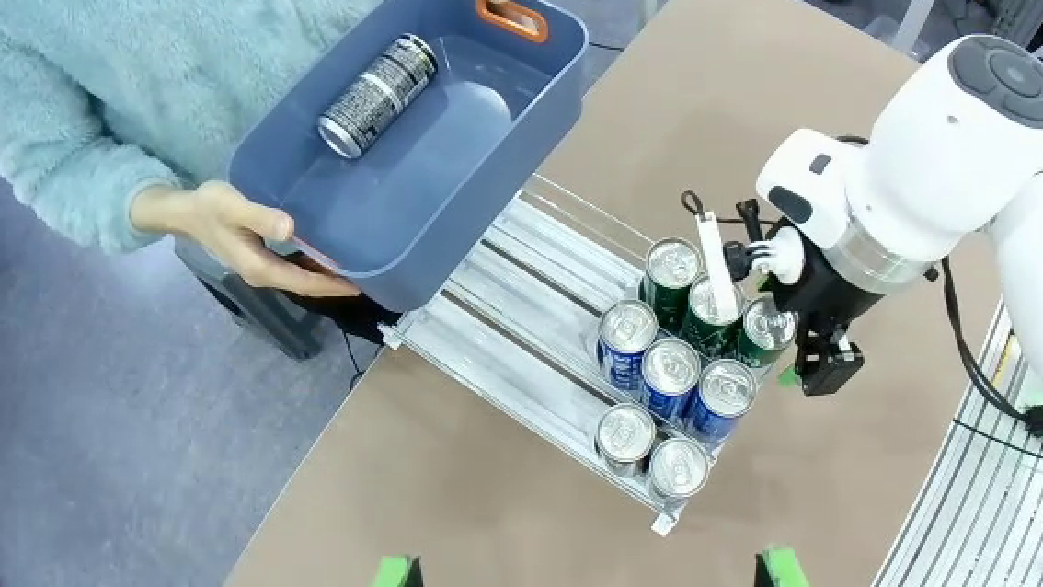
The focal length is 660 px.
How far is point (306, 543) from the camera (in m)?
0.671
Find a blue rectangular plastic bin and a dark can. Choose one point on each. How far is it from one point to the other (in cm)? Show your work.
Blue rectangular plastic bin: pixel (394, 216), depth ≈ 55.5 cm
Dark can: pixel (725, 394), depth ≈ 55.8 cm
Gap across the image ≈ 32.7 cm
Depth gap = 55.8 - 55.5 = 0.3 cm
Distance = √(gap across the image² + depth gap²) = √(32.7² + 0.3²) = 32.7 cm
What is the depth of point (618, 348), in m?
0.575
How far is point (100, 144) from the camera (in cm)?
49.0
